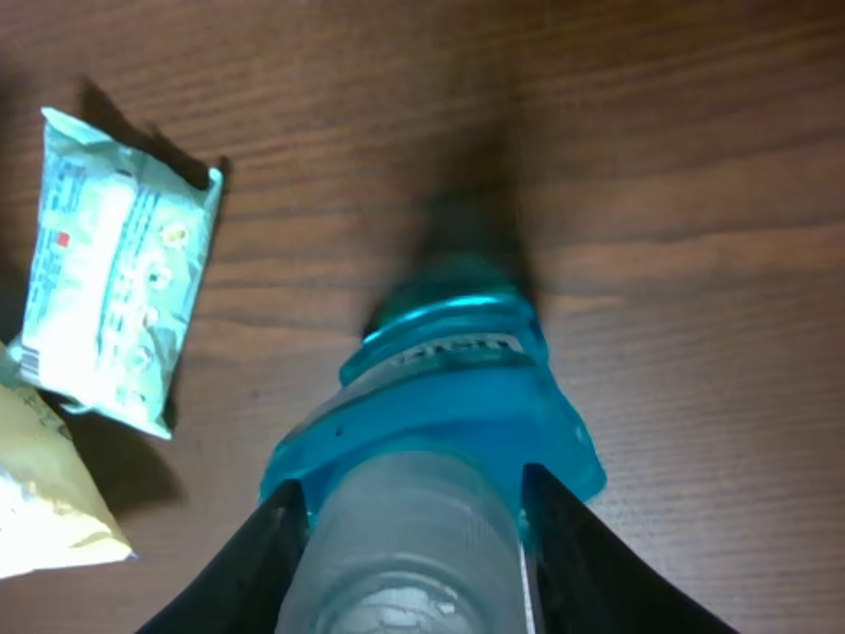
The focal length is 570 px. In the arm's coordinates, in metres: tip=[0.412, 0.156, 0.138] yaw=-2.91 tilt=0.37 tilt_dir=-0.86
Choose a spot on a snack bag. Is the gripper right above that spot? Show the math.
Snack bag: pixel (127, 221)
Where the gripper would land: (396, 523)
Gap right in the picture ≈ -0.129 m
Gap up in the picture ≈ 0.057 m
Picture right, in the arm's axes = (cos(yaw), sin(yaw)) = (cos(-2.91), sin(-2.91)) = (-0.973, -0.230)
Picture up, in the arm's axes = (-sin(yaw), cos(yaw)) = (0.230, -0.973)
Move = gap right * picture right + gap up * picture up = -0.129 * (-0.973, -0.230) + 0.057 * (0.230, -0.973) = (0.139, -0.026) m
Target = tip + move = (0.412, 0.156) + (0.139, -0.026) = (0.551, 0.130) m
Length of the move = sqrt(0.139^2 + (-0.026)^2) = 0.141 m
Lined up (within 0.02 m)? 0.141 >= 0.02, so no
